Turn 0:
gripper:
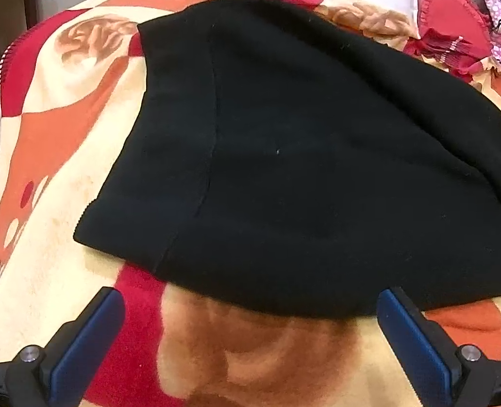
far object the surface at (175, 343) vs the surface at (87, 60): The surface at (87, 60).
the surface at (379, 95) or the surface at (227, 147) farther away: The surface at (379, 95).
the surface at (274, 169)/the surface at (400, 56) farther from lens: The surface at (400, 56).
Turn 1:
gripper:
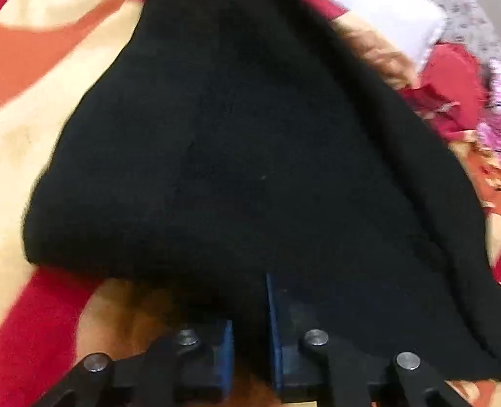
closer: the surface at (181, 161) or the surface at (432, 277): The surface at (181, 161).
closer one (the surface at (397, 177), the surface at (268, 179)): The surface at (268, 179).
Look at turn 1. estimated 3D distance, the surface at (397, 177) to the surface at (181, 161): 6 inches.
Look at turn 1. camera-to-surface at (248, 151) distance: 7 inches.
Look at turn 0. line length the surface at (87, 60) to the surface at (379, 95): 14 inches.
